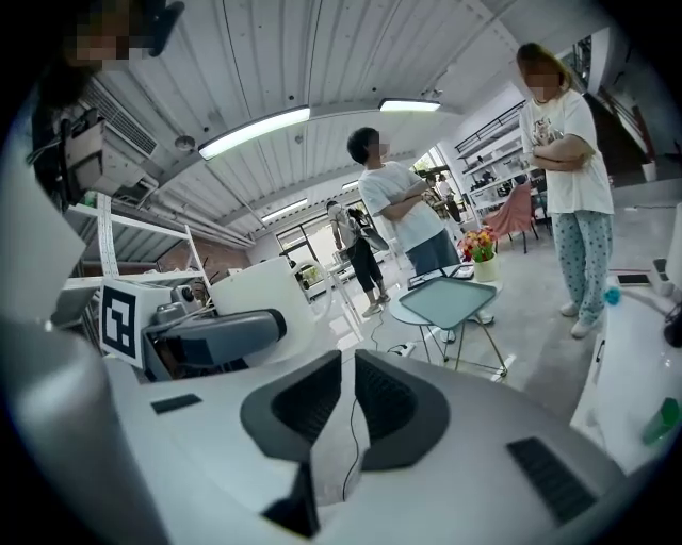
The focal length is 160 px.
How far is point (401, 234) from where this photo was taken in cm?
101.8

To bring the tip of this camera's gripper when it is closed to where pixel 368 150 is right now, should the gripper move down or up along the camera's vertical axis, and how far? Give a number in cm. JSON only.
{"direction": "up", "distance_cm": 83.8}

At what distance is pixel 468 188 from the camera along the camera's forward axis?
2856 mm

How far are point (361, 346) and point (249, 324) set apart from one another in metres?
1.78

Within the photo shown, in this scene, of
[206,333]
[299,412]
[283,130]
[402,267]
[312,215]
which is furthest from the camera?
[312,215]

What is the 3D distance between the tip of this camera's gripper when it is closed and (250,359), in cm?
7.2

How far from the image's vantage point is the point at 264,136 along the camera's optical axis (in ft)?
5.38

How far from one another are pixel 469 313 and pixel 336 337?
1.96 meters

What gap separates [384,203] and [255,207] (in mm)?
3263

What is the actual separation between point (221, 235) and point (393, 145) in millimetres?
4374

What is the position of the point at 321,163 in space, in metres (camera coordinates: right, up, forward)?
(-0.494, 2.213, 2.926)

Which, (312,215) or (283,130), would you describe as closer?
(283,130)

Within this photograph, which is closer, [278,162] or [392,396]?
[392,396]

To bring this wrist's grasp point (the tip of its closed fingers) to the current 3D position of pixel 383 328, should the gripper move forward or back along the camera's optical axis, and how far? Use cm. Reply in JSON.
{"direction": "forward", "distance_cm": 172.2}

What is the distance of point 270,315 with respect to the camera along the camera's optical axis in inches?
4.30

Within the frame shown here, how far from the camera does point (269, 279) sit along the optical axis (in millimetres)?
123

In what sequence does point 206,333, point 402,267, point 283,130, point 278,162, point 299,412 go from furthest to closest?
point 402,267 > point 278,162 > point 283,130 > point 206,333 > point 299,412

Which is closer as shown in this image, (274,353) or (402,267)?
(274,353)

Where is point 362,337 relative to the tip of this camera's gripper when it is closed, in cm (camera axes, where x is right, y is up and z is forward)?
(21.6, -75.1, 173.0)

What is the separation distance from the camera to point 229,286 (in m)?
0.11

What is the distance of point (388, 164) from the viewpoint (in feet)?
3.18

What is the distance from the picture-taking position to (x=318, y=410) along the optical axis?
75 mm

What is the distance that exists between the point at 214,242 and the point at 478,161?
598.1cm

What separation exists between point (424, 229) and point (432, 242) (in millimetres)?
99

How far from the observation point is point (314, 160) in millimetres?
2719

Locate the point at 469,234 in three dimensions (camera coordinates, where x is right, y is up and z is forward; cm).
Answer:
(45.2, 13.2, 49.4)

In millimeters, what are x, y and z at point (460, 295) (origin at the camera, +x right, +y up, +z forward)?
(401, -85, 487)
